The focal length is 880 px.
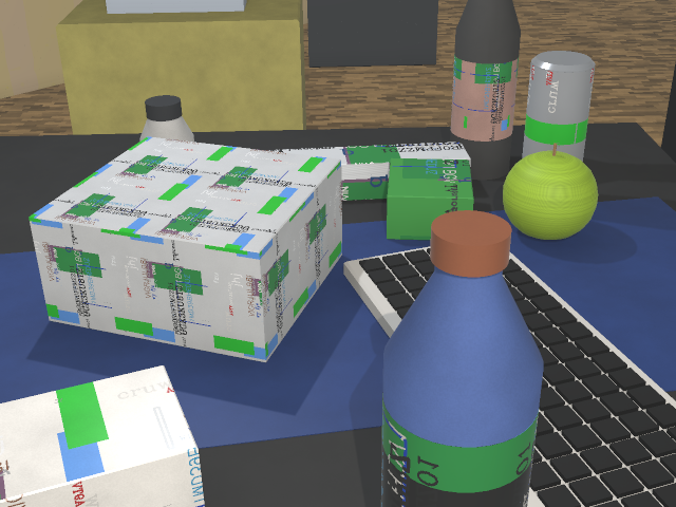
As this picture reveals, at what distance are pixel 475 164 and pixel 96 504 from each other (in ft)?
1.817

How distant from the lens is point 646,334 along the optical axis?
0.614 metres

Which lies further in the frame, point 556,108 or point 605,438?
point 556,108

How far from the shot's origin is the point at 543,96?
0.742 m

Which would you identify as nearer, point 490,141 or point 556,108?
point 556,108

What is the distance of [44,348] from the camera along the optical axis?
0.609 metres

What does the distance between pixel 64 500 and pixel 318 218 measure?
12.43 inches

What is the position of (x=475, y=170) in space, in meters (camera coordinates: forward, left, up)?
(0.852, -0.134, 0.080)

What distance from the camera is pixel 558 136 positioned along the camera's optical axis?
0.752 meters

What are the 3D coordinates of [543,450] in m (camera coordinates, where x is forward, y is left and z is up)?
(0.484, -0.113, -0.109)

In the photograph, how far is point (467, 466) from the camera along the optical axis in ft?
1.129

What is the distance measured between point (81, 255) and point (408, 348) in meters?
0.328

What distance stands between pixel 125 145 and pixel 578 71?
48.5 cm

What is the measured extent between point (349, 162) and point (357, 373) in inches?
10.92

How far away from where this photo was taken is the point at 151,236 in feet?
1.875

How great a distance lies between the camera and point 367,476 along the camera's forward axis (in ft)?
1.617

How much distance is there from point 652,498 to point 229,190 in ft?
1.132

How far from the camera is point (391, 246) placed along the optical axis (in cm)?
73.5

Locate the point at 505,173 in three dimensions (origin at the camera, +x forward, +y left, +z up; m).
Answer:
(0.865, -0.165, 0.079)

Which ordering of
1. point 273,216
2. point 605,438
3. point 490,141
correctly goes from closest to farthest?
point 605,438
point 273,216
point 490,141

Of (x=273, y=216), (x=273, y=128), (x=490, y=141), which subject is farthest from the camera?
(x=273, y=128)

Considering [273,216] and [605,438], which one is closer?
[605,438]

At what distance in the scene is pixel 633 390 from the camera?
1.741ft
